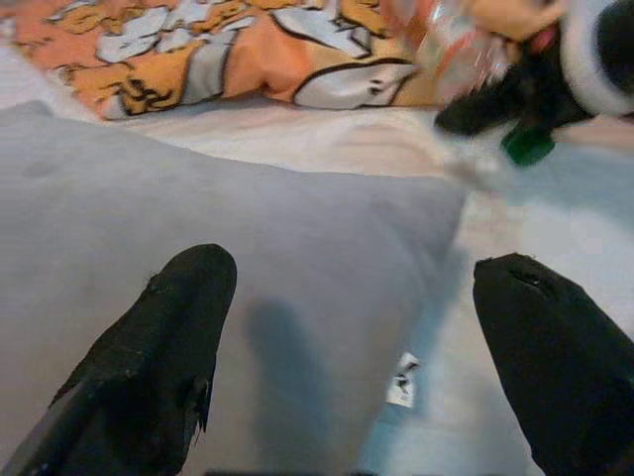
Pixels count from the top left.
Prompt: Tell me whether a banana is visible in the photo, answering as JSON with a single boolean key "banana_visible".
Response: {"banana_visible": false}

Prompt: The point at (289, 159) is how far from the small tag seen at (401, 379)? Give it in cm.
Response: 27.2 cm

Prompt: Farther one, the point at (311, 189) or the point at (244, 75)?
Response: The point at (244, 75)

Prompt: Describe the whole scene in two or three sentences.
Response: A large grey cushion or folded cloth with a small white tag lies on a pale sheet, with two black gripper fingers reaching in from the bottom corners. Behind it is an orange fabric with a cartoon-like print. At the upper right are some blurry objects, including something clear, a black and white shape, and a bit of green.

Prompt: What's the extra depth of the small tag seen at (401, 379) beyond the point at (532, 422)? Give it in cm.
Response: 11.3 cm

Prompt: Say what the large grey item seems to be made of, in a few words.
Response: Soft fabric

